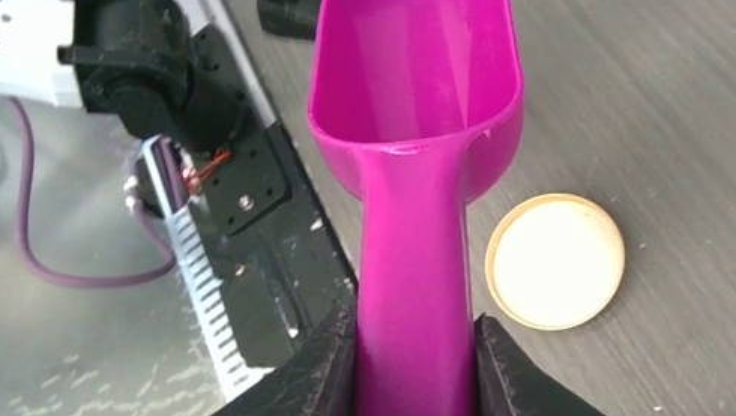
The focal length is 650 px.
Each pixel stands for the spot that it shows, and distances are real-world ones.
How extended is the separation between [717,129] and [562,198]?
0.100m

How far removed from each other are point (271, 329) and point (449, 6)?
32.1 centimetres

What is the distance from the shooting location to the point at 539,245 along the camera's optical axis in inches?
15.83

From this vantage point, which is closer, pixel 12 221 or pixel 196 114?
pixel 196 114

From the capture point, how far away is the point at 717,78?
15.07 inches

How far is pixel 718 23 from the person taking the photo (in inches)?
15.45

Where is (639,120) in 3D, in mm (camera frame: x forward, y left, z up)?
(399, -172, 55)

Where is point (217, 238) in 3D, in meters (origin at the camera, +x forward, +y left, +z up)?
(0.535, 0.119, -0.025)

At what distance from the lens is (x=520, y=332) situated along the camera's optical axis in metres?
0.395

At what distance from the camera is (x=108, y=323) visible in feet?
1.866

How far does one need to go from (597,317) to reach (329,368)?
31.0 centimetres

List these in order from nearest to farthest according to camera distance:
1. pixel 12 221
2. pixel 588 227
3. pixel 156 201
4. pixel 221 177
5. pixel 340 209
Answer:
pixel 588 227, pixel 340 209, pixel 221 177, pixel 156 201, pixel 12 221

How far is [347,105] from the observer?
0.204 meters

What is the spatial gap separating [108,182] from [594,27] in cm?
44.5

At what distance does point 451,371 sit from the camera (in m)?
0.115

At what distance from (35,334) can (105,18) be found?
12.41 inches

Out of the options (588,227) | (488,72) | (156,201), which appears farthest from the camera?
(156,201)

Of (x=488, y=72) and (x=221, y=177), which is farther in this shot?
(x=221, y=177)

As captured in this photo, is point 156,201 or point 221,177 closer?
point 221,177

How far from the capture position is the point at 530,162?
426mm

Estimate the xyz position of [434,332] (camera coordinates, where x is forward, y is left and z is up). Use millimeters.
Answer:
(119, -13, -23)

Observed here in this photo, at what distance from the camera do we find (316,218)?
19.54 inches

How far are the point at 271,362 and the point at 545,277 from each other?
20.9 cm
